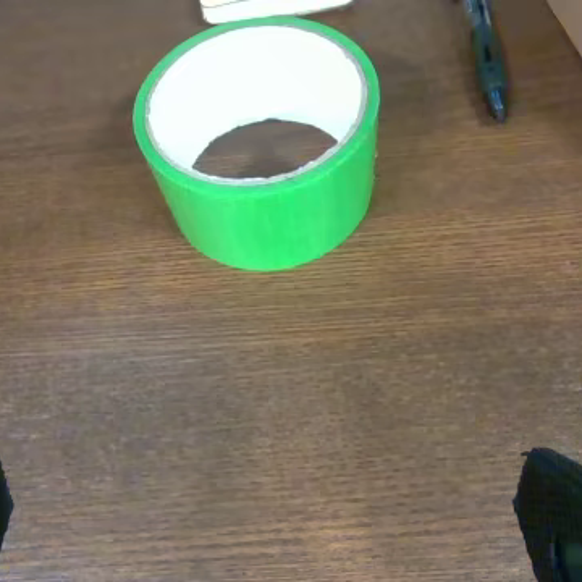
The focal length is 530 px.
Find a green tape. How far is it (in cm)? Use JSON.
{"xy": [262, 70], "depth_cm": 22.3}
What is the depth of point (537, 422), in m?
0.173
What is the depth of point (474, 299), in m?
0.196
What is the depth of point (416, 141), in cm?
23.3
